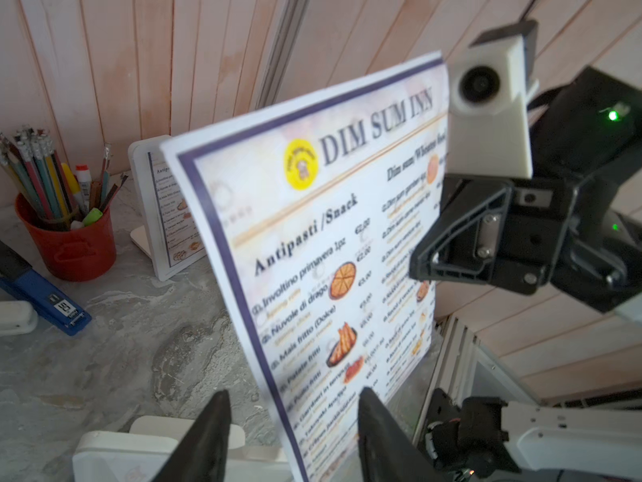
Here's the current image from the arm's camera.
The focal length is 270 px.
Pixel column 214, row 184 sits 7.1 centimetres from the camera.
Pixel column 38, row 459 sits 25.6 centimetres from the camera.
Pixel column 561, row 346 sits 64.6 centimetres from the camera.
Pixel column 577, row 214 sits 18.2 centimetres from the camera.
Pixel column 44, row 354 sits 30.2 centimetres from the camera.
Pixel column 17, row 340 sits 29.5 centimetres from the camera.
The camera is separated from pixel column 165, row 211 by 35.8 centimetres.
